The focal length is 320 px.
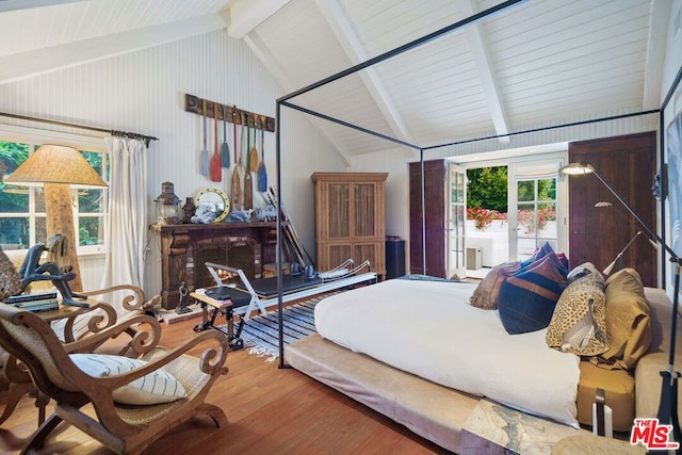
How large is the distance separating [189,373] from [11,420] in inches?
42.5

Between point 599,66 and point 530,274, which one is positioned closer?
point 530,274

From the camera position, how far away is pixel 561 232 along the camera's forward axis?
477 cm

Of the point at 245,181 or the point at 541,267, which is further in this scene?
the point at 245,181

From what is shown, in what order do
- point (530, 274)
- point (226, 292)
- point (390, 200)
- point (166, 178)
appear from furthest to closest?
point (390, 200), point (166, 178), point (226, 292), point (530, 274)

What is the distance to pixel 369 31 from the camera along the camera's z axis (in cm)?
393

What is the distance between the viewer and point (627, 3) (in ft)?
9.53

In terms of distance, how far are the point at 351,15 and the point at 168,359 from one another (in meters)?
4.07

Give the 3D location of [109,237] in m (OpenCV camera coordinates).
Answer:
(-2.51, 0.10, 3.45)

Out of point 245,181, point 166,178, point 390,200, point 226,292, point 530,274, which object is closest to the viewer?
point 530,274

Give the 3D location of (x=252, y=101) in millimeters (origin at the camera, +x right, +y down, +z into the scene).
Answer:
(-1360, -1922, 4859)

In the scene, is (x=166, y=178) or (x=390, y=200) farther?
(x=390, y=200)

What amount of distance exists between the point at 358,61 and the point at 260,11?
1.36 m

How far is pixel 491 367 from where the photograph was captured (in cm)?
148

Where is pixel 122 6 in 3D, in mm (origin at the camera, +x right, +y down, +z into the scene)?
(-2045, -2060, 2969)

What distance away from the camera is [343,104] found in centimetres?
530

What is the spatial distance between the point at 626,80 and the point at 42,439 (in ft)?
18.5

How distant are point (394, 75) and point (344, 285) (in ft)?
9.61

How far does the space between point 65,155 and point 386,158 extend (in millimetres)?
4617

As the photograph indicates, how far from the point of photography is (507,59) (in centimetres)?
366

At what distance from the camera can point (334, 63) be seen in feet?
15.2

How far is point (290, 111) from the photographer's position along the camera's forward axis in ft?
17.7

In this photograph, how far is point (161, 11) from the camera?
134 inches
